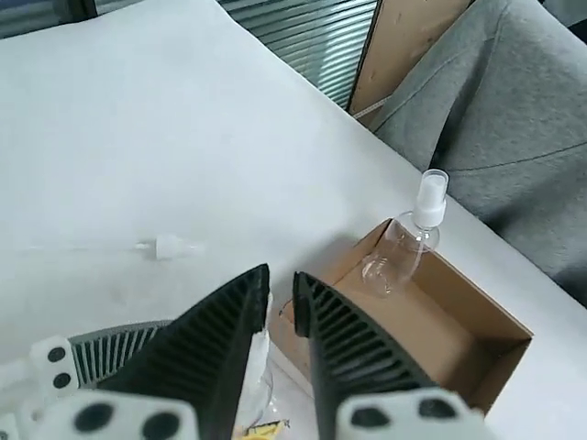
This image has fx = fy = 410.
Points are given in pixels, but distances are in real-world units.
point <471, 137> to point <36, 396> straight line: 40 cm
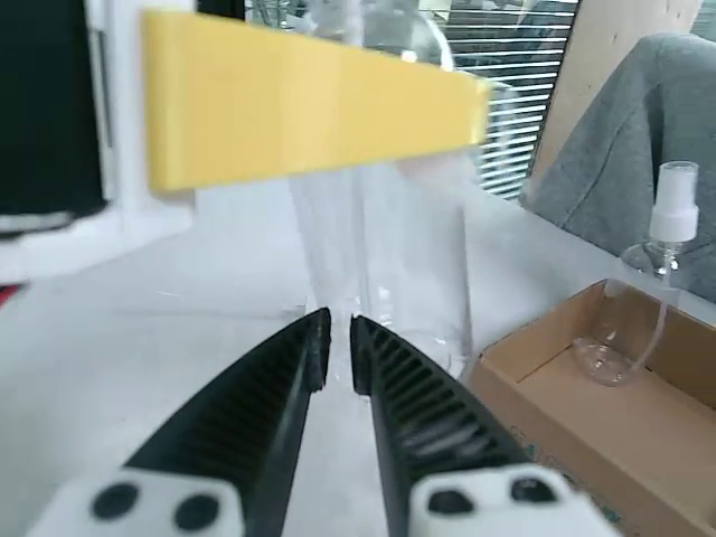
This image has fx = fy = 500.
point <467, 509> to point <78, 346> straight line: 35 cm
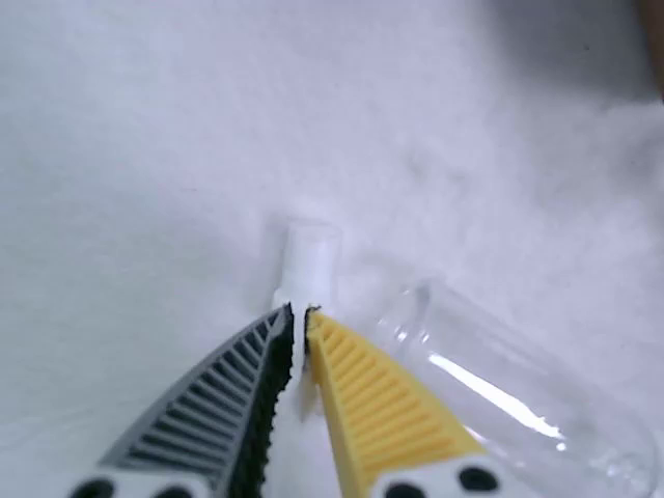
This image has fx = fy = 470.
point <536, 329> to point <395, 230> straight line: 6 cm
